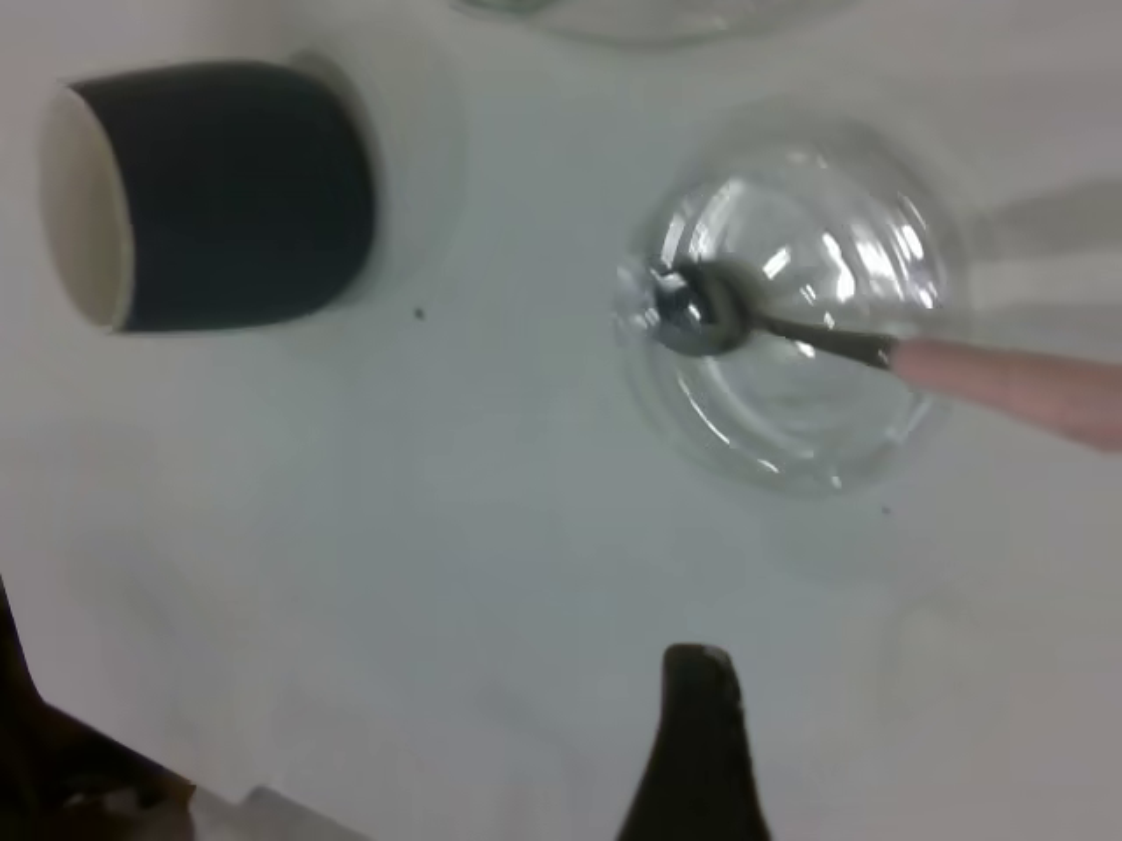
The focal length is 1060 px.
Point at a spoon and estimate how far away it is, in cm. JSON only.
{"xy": [707, 310], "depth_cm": 28.2}
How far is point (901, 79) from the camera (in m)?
0.233
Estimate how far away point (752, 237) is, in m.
0.269
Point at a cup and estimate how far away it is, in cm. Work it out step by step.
Location: (207, 188)
Edges: (43, 210), (371, 183)
Size in the image = √((371 - 43)² + (210 - 183)²) = 329 px
Real size ≈ 11.2 cm
Depth = focal length · real size / size in the image = 1060 · 11.2 / 329 = 36.1 cm
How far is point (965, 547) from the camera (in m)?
0.246
